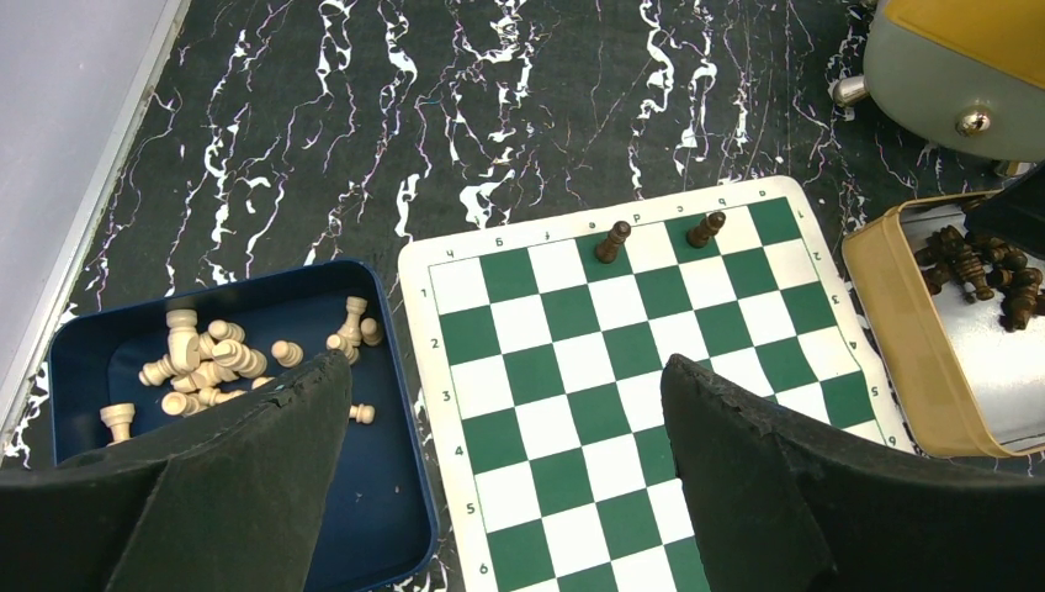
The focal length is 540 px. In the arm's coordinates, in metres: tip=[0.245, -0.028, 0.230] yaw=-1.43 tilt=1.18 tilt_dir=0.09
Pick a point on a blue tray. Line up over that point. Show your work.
Blue tray: at (382, 492)
Spot straight below the gripper: (470, 425)
Offset right in the picture ≈ -0.055 m
Offset up in the picture ≈ -0.043 m
Picture right, in the arm's axes = (cos(yaw), sin(yaw)) = (cos(-1.43), sin(-1.43)) = (0.140, -0.990)
Picture up, in the arm's axes = (-sin(yaw), cos(yaw)) = (0.990, 0.140)
Move = offset right × picture right + offset up × picture up = -0.055 × (0.140, -0.990) + (-0.043) × (0.990, 0.140) = (-0.050, 0.048) m
Target = tip + move = (0.245, -0.028) + (-0.050, 0.048) = (0.195, 0.020) m
Distance to move = √((-0.050)² + 0.048²) = 0.069 m
Lined up already (within 0.02 m)? 0.069 ≥ 0.02, so no
